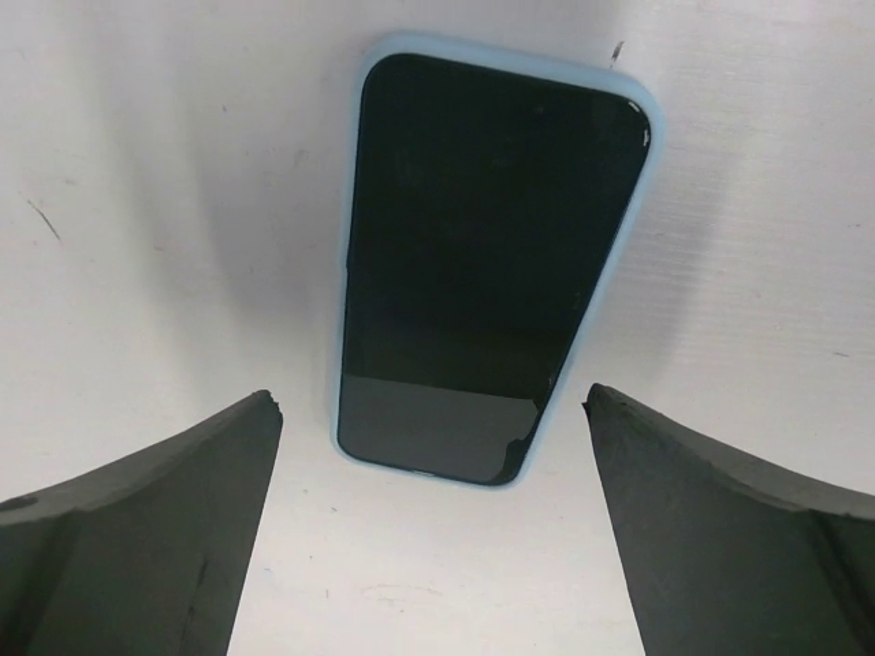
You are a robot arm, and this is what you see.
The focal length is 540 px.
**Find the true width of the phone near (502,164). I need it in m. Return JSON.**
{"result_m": 0.072}

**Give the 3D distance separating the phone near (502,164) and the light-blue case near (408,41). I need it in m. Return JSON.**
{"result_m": 0.036}

